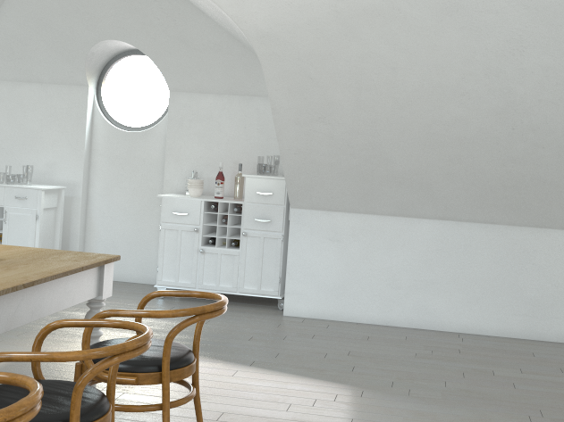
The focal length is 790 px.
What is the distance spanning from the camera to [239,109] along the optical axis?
742 centimetres

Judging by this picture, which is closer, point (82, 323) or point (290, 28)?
point (82, 323)

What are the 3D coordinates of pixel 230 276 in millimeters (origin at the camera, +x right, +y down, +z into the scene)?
(-449, 569, 7010)

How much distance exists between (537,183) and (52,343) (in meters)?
3.59

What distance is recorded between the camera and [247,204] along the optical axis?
6923mm

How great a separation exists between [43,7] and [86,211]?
1998mm

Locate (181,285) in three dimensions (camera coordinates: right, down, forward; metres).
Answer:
(-0.88, 0.66, 7.08)

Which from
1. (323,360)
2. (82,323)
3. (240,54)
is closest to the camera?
(82,323)

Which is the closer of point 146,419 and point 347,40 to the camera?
point 146,419

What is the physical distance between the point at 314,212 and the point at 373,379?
1.99 metres

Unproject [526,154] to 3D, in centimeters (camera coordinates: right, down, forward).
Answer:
(174, -40, 551)

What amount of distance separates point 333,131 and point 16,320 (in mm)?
3036

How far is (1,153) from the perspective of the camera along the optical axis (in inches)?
312

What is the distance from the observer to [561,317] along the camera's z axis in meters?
6.27

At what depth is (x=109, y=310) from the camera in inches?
126

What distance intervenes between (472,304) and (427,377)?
152 cm

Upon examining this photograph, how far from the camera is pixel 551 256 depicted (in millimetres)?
6254

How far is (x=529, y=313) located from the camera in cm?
632

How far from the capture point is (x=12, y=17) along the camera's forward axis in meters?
7.18

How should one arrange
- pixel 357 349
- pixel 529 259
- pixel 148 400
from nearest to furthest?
pixel 148 400 → pixel 357 349 → pixel 529 259

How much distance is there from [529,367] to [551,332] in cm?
96

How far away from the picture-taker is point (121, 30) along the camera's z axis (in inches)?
278

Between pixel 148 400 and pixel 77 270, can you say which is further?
pixel 148 400
